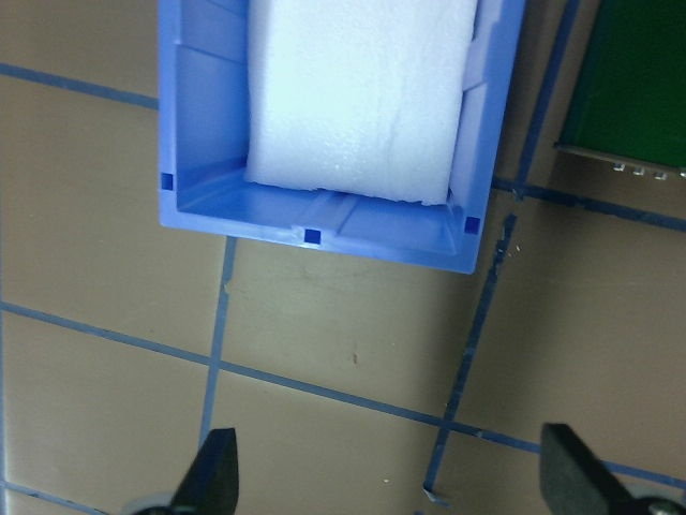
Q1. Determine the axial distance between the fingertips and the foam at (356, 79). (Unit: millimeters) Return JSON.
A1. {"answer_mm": 246}

